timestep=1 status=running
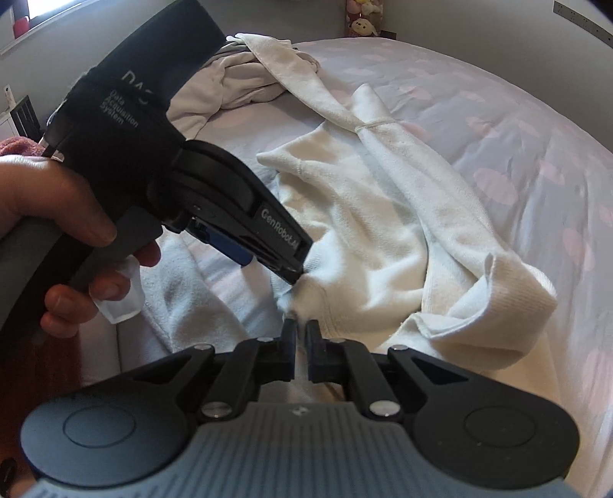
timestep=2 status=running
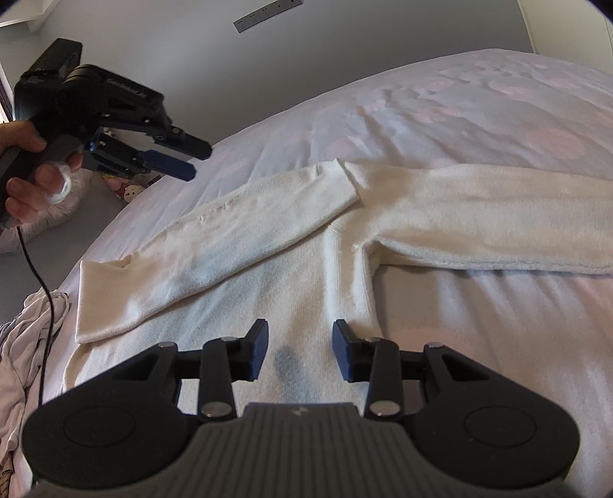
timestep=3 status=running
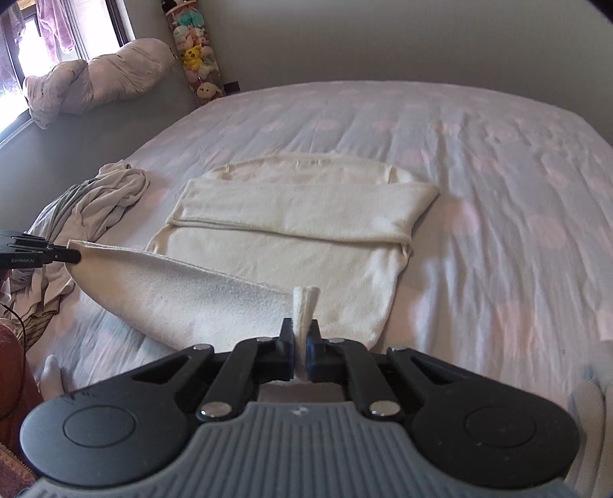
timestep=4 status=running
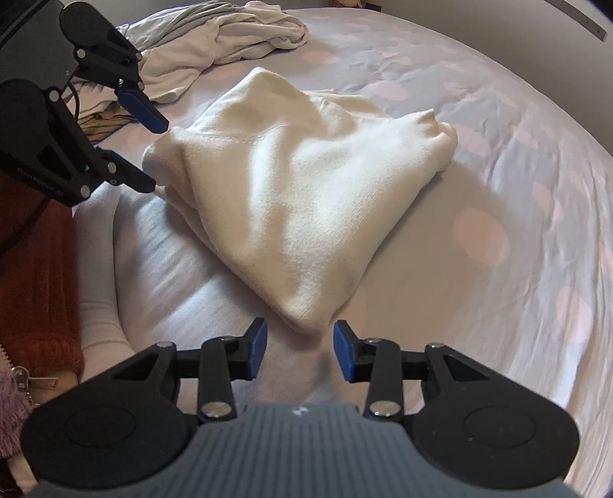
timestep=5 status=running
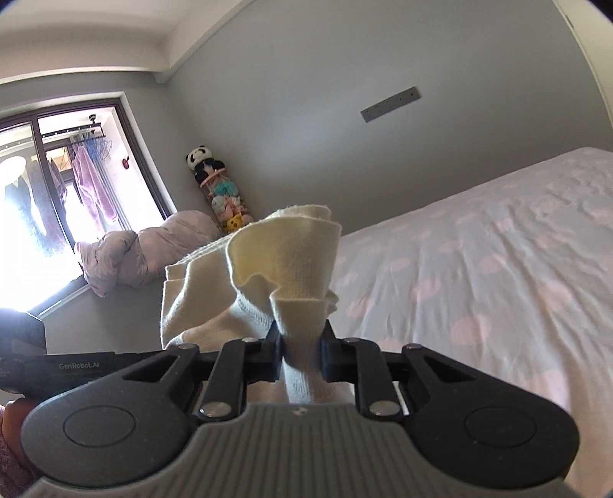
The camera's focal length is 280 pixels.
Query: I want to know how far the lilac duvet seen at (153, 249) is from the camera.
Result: 1675 millimetres
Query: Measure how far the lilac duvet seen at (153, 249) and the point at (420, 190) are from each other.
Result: 1807 millimetres
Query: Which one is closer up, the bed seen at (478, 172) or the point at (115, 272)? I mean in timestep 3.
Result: The point at (115, 272)
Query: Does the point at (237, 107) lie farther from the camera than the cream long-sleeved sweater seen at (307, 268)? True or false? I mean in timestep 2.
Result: True
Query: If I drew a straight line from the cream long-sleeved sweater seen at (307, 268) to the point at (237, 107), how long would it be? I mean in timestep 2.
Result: 1761 millimetres
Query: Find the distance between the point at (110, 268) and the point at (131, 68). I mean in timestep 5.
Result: 1734 millimetres
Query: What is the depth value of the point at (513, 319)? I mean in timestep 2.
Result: 113 millimetres
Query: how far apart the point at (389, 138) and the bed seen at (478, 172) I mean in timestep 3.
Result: 213 millimetres
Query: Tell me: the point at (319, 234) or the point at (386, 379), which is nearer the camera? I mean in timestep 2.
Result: The point at (386, 379)
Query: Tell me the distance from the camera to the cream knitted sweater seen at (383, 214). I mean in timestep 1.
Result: 252 millimetres
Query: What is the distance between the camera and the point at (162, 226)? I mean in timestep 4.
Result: 234 millimetres
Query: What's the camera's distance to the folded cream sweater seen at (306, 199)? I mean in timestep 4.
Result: 194 millimetres
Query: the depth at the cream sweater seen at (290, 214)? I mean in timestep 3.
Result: 428 millimetres
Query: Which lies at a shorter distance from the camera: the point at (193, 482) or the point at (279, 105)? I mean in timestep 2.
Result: The point at (193, 482)
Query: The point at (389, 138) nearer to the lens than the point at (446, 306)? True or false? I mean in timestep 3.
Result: False
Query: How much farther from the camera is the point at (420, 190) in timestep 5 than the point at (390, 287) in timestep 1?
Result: 1608 millimetres
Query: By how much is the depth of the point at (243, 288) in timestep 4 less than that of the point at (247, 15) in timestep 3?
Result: 1256 millimetres
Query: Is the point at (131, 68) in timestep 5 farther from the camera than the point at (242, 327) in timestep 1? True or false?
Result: True
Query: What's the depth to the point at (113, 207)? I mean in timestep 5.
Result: 2308 millimetres
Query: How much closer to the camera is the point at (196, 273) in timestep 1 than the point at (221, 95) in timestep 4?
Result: 113 millimetres
